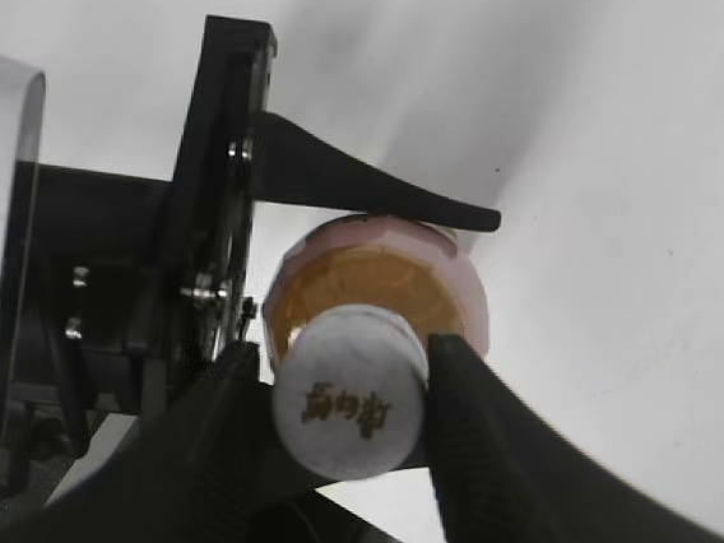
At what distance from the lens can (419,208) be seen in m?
0.169

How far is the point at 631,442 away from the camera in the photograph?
32.9cm

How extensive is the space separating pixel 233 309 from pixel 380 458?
89mm

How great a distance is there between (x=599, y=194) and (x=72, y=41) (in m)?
0.286

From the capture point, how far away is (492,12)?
0.301m

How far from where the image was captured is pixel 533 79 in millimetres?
304

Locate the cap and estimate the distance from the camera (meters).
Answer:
(349, 407), 0.111 meters

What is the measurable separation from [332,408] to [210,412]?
2.7 cm

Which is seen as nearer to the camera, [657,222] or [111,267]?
[111,267]

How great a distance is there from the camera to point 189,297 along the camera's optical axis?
15.6cm

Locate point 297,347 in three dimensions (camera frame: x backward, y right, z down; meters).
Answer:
(-0.117, -0.012, 0.014)

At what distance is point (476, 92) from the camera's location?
1.014 ft

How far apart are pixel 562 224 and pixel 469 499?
0.246 metres

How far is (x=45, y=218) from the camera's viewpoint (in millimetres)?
149

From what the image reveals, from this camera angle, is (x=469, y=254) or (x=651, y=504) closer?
(x=651, y=504)

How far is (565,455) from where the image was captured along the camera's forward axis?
0.263 ft

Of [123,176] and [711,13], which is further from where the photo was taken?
[711,13]

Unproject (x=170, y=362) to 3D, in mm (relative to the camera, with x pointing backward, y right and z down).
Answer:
(-159, -49, 23)
